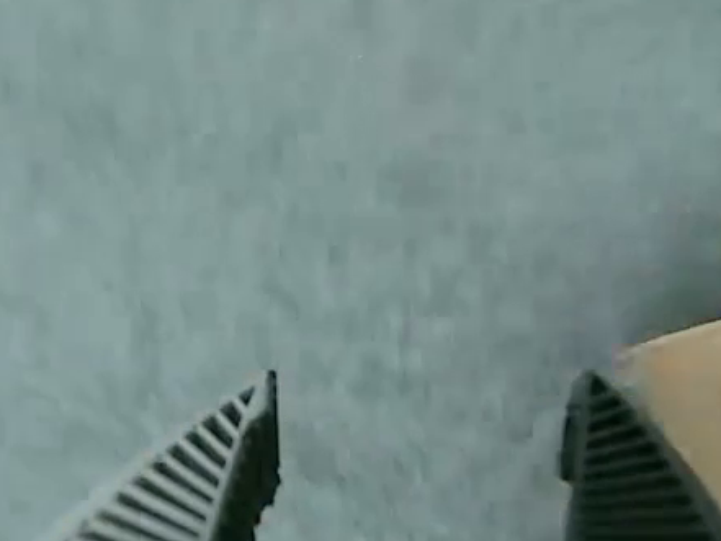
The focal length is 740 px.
At what distance from the camera does the point at (206,84) appear?
45.9 cm.

At what distance from the camera does the point at (80,123) appear?
45.8 cm.

At what distance from the camera does the point at (103,273) appear?
40.0 cm.

At what distance from the camera does the point at (304,80) appear?
44.6 cm.

At what distance from the camera does the point at (682,378) appear?
25.5 cm.

